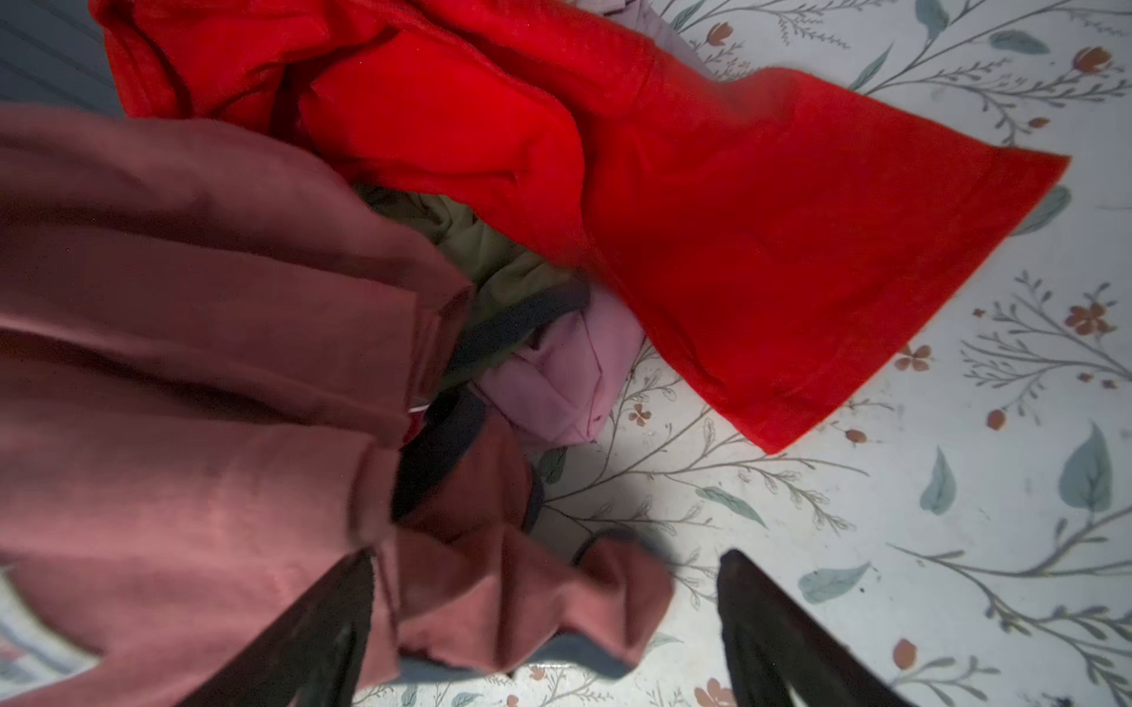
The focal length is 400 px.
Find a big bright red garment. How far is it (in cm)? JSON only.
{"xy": [717, 195], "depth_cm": 22.4}
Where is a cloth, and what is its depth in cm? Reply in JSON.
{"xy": [552, 389], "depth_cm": 22.8}
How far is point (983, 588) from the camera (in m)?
0.161
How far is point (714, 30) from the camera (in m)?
0.252
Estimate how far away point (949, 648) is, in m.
0.162
